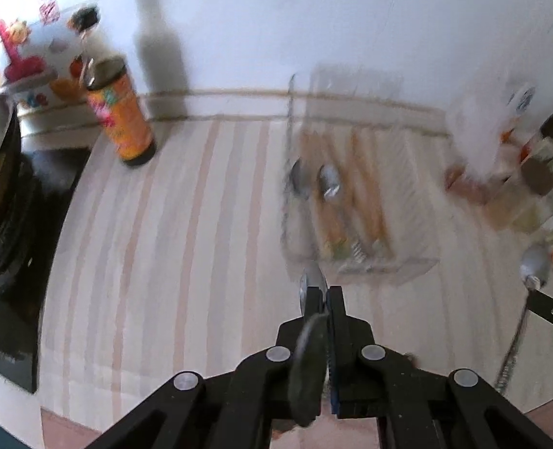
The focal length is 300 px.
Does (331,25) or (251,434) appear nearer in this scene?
(251,434)

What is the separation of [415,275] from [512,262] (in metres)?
0.174

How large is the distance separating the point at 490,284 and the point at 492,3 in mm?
376

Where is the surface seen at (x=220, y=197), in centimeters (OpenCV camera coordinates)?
(-7.2, -3.4, 37.5)

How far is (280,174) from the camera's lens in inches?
15.38

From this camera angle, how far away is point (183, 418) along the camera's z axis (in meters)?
0.056

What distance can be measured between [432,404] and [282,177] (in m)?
0.348

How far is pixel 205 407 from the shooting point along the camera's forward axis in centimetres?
6.6

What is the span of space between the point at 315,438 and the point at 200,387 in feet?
0.873

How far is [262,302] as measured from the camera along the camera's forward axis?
32.0 cm

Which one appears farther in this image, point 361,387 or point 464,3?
point 464,3

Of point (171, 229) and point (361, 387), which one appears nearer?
point (361, 387)

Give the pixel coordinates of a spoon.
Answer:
(310, 281)

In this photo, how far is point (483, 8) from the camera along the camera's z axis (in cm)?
22.3

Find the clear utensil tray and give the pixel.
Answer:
(358,198)

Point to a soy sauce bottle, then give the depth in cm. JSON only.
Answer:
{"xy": [121, 121], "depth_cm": 31.7}

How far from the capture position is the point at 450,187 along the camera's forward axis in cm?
37.9

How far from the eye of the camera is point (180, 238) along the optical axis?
1.153 feet

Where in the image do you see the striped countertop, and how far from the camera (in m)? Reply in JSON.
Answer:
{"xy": [164, 237], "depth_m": 0.351}

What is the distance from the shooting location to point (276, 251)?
0.345 m

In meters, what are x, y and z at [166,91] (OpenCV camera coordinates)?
(-0.176, -0.199, 0.402)
